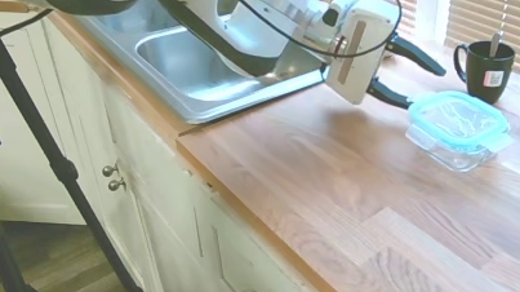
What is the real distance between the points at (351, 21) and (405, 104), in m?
0.17
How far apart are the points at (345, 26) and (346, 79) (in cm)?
11.0
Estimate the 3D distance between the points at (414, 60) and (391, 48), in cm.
4.1
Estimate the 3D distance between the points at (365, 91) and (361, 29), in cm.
12.3
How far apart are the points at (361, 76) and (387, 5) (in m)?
0.13
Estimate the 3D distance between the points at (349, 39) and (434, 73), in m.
0.15
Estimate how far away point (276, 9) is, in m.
0.75
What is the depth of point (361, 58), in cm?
83.1
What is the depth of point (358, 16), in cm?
78.6
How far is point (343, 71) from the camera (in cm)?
87.2
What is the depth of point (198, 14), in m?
0.64
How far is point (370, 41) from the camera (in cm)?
80.3
